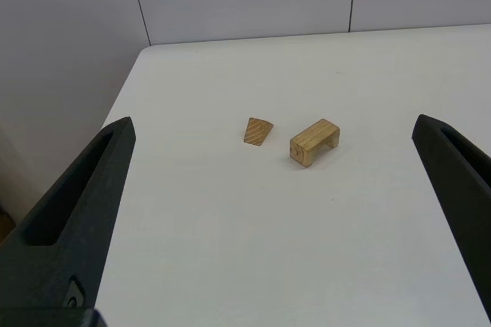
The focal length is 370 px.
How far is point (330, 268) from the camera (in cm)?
35.1
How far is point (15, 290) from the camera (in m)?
0.06
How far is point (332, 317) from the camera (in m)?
0.32
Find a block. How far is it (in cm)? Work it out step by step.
Position in the image: (319, 134)
Opposite edges: (292, 158), (336, 126)
Apparent span = √((336 - 292)² + (158 - 126)²) = 54 px
Physical span ≈ 6.8 cm
Depth = focal length · physical span / apparent span = 370 · 6.8 / 54 = 46.6 cm
